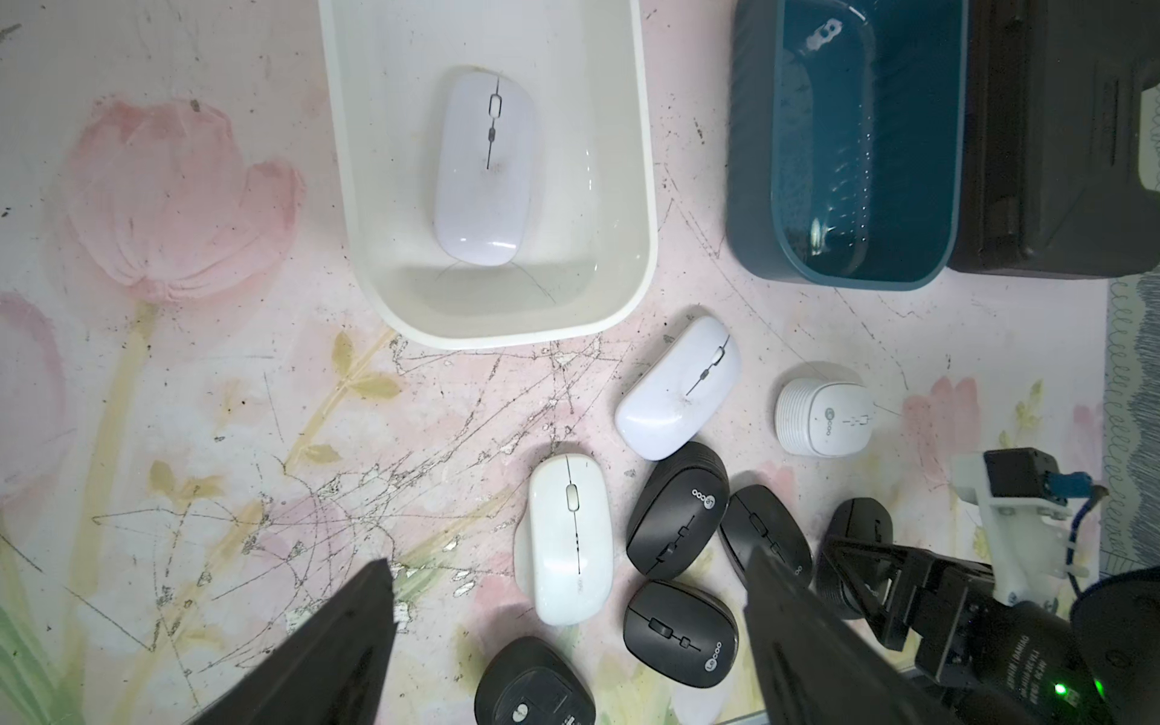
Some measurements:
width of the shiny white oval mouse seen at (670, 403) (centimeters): 5.6
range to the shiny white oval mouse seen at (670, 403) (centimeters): 28.7
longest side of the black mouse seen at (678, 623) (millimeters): 88
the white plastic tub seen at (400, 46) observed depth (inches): 10.0
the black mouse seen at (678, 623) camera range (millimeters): 294
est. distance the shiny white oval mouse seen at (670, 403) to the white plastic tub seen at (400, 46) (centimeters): 27.8
